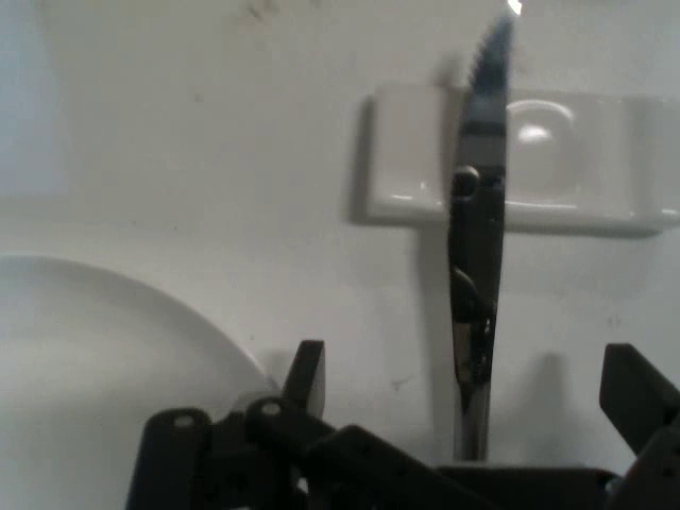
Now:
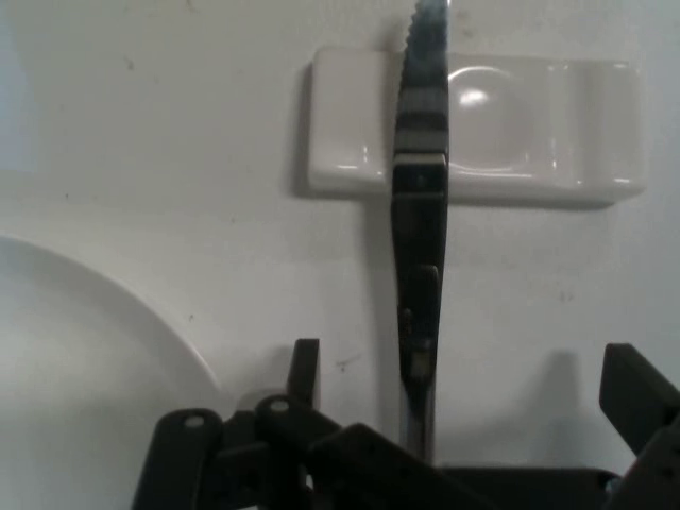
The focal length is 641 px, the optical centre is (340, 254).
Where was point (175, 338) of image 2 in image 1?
[243, 357]
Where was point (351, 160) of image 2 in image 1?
[409, 191]
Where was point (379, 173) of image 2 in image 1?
[438, 203]
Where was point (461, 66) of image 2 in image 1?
[521, 99]
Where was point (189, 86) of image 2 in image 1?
[256, 118]
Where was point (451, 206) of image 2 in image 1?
[507, 234]
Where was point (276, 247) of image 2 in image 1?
[336, 270]
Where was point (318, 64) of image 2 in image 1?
[379, 99]
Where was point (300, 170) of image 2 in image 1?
[359, 198]
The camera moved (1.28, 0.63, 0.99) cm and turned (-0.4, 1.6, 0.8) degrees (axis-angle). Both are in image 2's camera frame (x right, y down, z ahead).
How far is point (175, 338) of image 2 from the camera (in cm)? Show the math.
In image 1: (243, 357)
Lens distortion: small
Corrected for the turn = (243, 357) rotated by (0.4, -1.6, -0.8) degrees = (226, 354)
Disparity in x = 226 - 175 = 51 px
Pixels from centre = 226 - 340 = -114 px
Depth = (focal length * move right - pixels from centre * move ahead) / disparity = (641 * 1.28 - (-114) * 0.99) / 51 = (820.48 - (-112.86)) / 51 = 933.34 / 51 = 18.3 cm
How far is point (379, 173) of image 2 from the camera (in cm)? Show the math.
In image 1: (438, 203)
Lens distortion: small
Corrected for the turn = (438, 203) rotated by (0.4, -1.6, -0.8) degrees = (419, 197)
Disparity in x = 419 - 379 = 40 px
Pixels from centre = 419 - 340 = 79 px
Depth = (focal length * move right - pixels from centre * move ahead) / disparity = (641 * 1.28 - 79 * 0.99) / 40 = (820.48 - 78.21) / 40 = 742.27 / 40 = 18.6 cm
